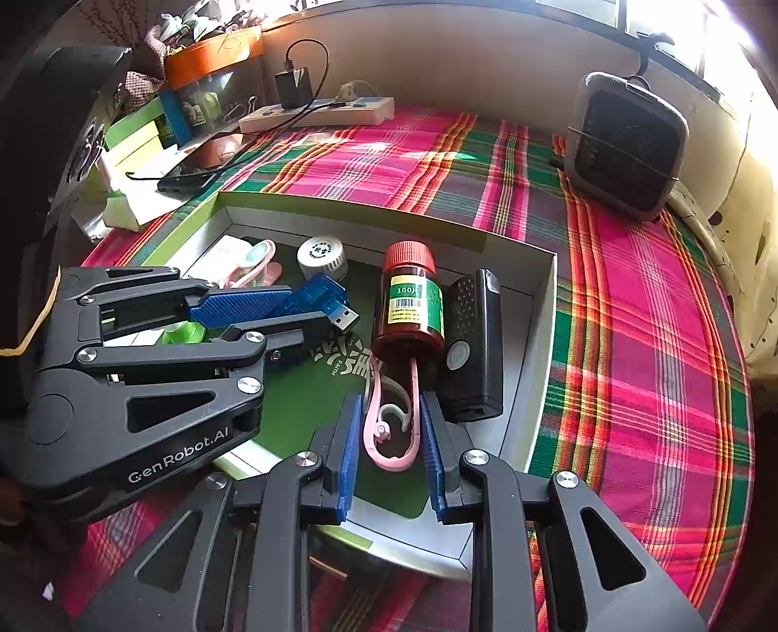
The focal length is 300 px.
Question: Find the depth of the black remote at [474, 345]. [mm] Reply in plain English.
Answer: The depth of the black remote at [474, 345] is 116mm.

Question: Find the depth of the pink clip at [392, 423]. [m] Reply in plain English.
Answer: Relative to the camera, the pink clip at [392, 423] sits at a depth of 0.117m.

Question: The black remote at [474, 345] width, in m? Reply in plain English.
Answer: The black remote at [474, 345] is roughly 0.024m across.

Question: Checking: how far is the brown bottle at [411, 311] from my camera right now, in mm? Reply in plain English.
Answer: In this image, the depth of the brown bottle at [411, 311] is roughly 121mm.

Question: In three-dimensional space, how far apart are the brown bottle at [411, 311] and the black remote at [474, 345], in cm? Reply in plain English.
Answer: The distance of the brown bottle at [411, 311] from the black remote at [474, 345] is about 2.9cm.

